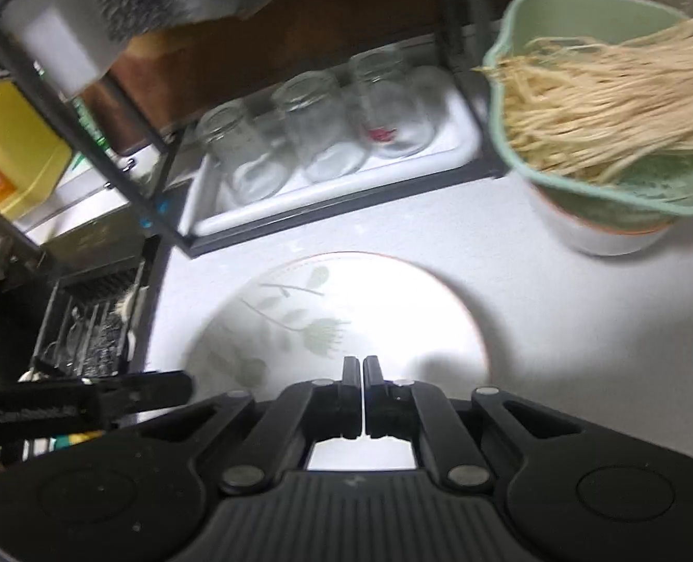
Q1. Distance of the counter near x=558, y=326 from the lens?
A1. 213 mm

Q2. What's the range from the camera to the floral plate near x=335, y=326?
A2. 237 mm

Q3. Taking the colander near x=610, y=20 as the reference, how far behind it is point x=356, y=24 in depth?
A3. 103 mm

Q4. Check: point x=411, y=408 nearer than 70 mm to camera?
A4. nope

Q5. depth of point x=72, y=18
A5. 152 mm

